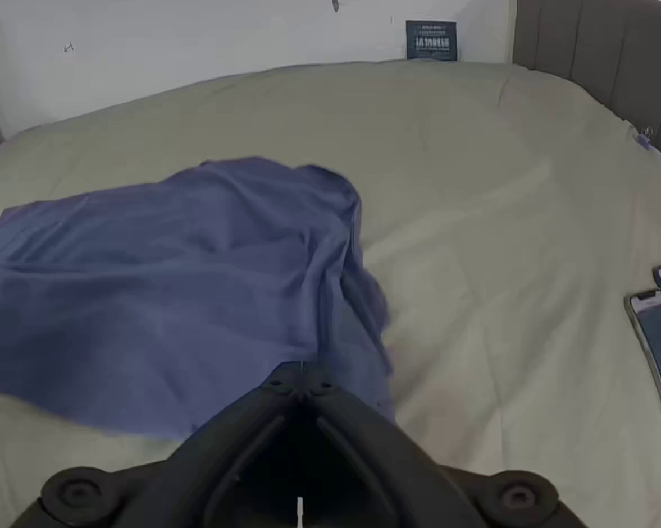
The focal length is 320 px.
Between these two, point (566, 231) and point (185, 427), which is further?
point (566, 231)

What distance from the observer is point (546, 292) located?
0.25 metres

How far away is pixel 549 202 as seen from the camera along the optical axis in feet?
1.04

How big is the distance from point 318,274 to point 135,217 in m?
0.24

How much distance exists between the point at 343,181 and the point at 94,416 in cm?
33.4

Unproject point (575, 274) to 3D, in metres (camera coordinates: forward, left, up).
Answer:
(0.257, -0.241, -0.017)

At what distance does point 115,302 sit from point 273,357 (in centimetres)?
15.4

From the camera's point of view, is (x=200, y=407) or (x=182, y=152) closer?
(x=200, y=407)

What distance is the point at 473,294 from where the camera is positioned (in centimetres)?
25.8

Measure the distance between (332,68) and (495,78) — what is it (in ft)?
1.46

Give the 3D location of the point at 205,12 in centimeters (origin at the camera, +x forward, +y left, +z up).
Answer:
(72.2, 37.8, 77.0)

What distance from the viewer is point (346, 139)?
0.45 metres

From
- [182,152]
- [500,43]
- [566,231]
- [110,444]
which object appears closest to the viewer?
[110,444]

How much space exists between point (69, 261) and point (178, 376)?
23.0cm

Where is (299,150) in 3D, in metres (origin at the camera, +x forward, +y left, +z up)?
(0.436, 0.044, 0.162)

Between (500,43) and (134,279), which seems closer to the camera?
(134,279)

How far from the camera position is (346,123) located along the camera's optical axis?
0.49 metres

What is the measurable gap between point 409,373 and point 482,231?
0.550ft

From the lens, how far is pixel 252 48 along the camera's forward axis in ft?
2.72

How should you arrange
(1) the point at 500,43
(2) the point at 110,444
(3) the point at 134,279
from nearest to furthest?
(2) the point at 110,444 < (3) the point at 134,279 < (1) the point at 500,43

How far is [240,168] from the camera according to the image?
343 millimetres

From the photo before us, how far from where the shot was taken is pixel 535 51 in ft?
2.16

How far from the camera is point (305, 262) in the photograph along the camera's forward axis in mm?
272
